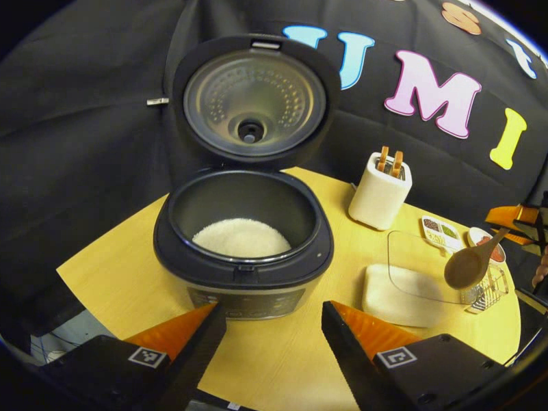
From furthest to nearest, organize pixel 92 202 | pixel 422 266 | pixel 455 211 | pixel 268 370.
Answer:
pixel 455 211 > pixel 92 202 > pixel 422 266 > pixel 268 370

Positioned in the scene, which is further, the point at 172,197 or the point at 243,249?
the point at 243,249

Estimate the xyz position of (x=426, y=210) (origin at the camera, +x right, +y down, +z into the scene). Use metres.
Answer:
(0.623, 0.025, 0.735)

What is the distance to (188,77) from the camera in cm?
21.9

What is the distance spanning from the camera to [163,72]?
0.680 metres

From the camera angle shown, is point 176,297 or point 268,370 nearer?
point 268,370

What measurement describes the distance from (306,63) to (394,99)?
57.7cm

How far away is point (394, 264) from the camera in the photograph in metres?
0.434

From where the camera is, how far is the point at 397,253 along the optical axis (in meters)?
0.469

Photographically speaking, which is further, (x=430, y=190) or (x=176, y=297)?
(x=430, y=190)

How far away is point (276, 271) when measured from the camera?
217mm

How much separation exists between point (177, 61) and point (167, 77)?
0.094 metres

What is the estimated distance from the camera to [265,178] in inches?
14.41

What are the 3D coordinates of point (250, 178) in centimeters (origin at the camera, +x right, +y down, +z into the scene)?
(-3.9, -5.1, 36.7)

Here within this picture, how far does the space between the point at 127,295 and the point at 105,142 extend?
654 mm

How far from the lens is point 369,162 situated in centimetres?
52.6

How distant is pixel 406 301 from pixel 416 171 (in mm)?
583

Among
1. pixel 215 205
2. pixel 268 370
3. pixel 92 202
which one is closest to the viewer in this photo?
pixel 268 370

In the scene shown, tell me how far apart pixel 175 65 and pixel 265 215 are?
0.867m

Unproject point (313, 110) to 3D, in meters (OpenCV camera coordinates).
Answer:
(0.058, -0.159, 0.290)

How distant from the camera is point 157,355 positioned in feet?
0.203

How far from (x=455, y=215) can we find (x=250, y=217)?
2.808 feet

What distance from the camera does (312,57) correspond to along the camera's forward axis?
0.666ft
